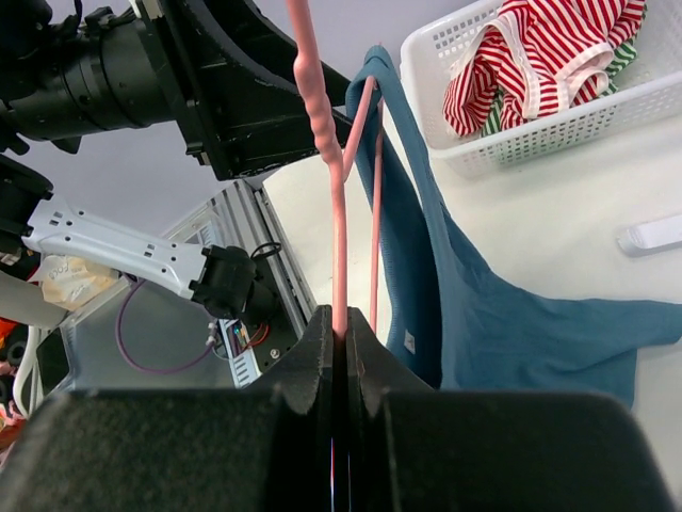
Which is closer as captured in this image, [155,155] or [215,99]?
[215,99]

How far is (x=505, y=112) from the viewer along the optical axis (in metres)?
0.548

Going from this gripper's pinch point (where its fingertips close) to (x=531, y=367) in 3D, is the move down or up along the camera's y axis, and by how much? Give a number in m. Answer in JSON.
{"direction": "down", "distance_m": 0.095}

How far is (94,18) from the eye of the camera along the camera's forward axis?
0.746 feet

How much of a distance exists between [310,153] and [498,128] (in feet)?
1.402

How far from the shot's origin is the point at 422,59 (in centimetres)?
63.6

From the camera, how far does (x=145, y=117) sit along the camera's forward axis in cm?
24.3

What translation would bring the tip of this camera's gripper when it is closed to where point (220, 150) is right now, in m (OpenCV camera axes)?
(-0.069, -0.081, 0.085)

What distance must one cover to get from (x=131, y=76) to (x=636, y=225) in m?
0.494

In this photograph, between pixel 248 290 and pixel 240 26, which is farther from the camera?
pixel 248 290

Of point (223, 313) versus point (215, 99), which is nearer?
point (215, 99)

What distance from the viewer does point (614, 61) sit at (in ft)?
1.684

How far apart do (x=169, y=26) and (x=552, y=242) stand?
0.464 metres

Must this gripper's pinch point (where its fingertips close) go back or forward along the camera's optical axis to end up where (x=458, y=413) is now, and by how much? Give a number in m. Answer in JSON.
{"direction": "back", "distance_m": 0.117}

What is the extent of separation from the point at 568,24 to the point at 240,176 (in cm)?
46.5

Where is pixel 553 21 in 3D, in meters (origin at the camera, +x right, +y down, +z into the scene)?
(0.250, -0.286, 0.495)

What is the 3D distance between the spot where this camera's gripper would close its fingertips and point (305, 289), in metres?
0.493

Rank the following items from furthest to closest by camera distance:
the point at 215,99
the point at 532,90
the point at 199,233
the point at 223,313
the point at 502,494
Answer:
the point at 199,233 → the point at 223,313 → the point at 532,90 → the point at 215,99 → the point at 502,494

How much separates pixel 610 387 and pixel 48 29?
20.69 inches

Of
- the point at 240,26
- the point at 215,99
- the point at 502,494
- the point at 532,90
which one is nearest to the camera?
the point at 502,494

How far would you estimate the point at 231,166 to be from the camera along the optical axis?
9.60 inches

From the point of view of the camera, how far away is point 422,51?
0.636m

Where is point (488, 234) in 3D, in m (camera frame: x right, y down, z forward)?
(0.188, -0.035, 0.546)

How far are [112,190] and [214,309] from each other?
0.368m

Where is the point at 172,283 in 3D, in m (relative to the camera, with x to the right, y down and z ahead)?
(-0.214, 0.028, 0.514)

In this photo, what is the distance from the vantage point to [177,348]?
0.703m

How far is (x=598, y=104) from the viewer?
17.50 inches
